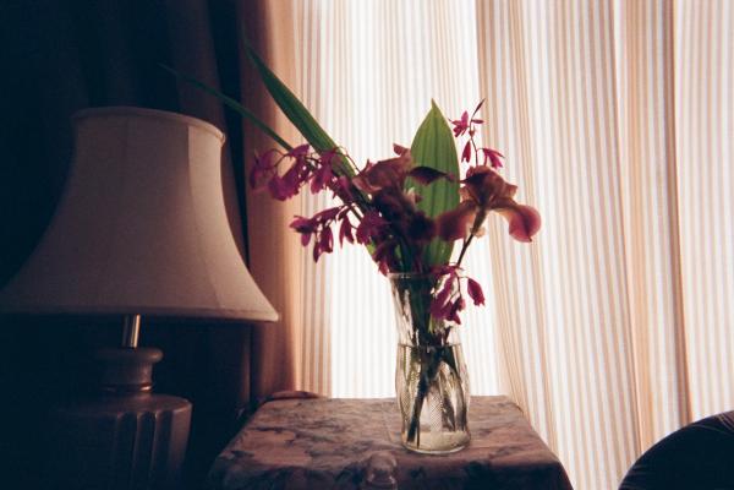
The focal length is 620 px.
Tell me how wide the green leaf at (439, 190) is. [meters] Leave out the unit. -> 0.066
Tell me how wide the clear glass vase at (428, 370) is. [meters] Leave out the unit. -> 0.081
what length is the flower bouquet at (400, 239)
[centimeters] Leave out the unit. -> 50.8
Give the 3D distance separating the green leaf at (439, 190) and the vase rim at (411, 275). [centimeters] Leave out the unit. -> 13.9
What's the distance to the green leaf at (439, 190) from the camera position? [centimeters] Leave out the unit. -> 77.7
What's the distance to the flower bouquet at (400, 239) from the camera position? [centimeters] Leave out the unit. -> 69.7
